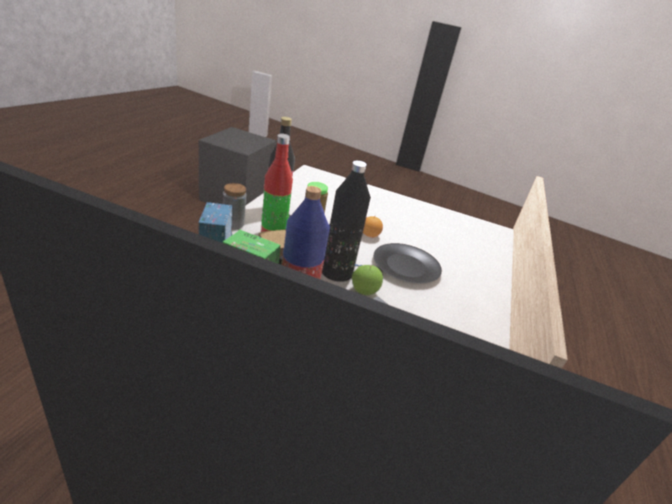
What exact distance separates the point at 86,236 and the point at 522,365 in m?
0.545

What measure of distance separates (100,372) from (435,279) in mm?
821

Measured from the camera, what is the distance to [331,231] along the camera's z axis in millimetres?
1061

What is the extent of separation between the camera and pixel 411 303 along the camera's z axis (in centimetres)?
109.3

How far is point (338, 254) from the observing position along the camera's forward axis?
3.522 ft

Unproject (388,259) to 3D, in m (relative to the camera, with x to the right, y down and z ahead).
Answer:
(0.153, 0.021, 1.247)

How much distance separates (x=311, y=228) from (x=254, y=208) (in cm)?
58.5

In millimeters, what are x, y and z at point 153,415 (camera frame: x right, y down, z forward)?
(-305, 273, 716)

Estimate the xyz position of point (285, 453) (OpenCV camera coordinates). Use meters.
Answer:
(-0.075, 0.295, 0.629)

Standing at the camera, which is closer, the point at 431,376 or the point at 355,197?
the point at 431,376

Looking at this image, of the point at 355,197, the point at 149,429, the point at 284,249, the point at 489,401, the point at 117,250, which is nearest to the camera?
the point at 489,401

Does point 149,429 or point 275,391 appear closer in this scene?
point 275,391

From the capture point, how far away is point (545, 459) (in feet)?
1.506

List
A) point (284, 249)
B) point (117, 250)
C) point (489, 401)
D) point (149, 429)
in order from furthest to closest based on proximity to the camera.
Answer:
1. point (284, 249)
2. point (149, 429)
3. point (117, 250)
4. point (489, 401)

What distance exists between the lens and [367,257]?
124.3 cm

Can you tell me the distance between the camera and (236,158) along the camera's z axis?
2485 millimetres

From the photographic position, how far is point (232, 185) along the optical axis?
1.213m

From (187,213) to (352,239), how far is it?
5.892 ft

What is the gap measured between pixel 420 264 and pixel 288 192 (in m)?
0.434

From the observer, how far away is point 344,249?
1064 millimetres

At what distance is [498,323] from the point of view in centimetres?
108.4

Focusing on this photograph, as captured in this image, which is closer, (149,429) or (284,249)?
(149,429)

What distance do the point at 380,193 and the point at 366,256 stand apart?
18.35 inches
